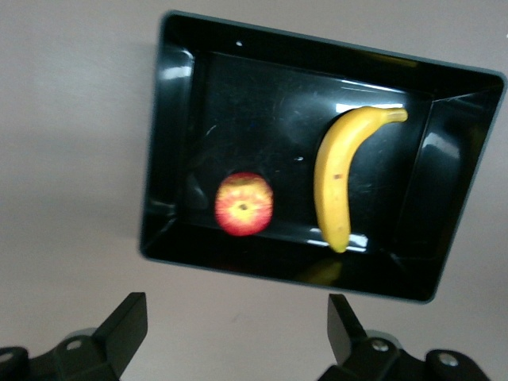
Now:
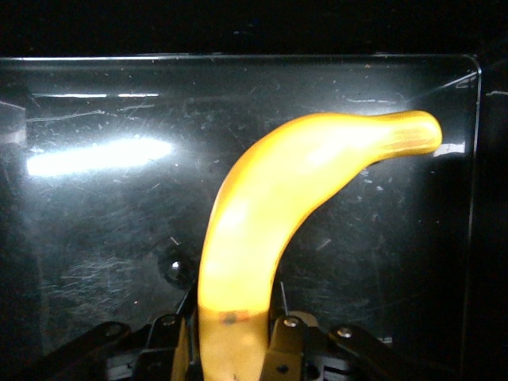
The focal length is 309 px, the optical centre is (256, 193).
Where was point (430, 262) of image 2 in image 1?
[397, 173]
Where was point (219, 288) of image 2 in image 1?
[329, 162]
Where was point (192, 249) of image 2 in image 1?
[306, 152]
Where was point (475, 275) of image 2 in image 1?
[413, 181]
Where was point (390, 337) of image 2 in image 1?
[375, 201]
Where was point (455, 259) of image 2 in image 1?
[407, 173]
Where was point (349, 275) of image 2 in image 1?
[365, 173]
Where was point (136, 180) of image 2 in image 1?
[289, 120]
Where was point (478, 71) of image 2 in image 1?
[432, 101]
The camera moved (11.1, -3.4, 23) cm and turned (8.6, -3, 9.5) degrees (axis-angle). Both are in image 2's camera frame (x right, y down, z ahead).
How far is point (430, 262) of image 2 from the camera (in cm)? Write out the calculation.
Same point in image 1: (397, 173)
Lens distortion: small
With the camera's turn undone = (397, 173) rotated by (-8.6, 3, -9.5) degrees = (415, 194)
Shift in y = 194 - 262 = -68 px
Pixels from centre = 194 - 193 = 1 px
Depth = (focal length × move down - pixels from centre × move ahead) / shift = (309 × (-3.4) - 1 × 23) / (-68) = (-1050.6 - 23) / (-68) = -1073.6 / (-68) = 15.8 cm
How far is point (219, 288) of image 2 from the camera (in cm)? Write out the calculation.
Same point in image 1: (329, 162)
Lens distortion: small
With the camera's turn undone = (329, 162) rotated by (-8.6, 3, -9.5) degrees = (343, 195)
Shift in x = 343 - 219 = 124 px
Pixels from centre = 343 - 256 = 87 px
Depth = (focal length × move right - pixels from centre × move ahead) / shift = (309 × 11.1 - 87 × 23) / 124 = (3429.9 - 2001) / 124 = 1428.9 / 124 = 11.5 cm
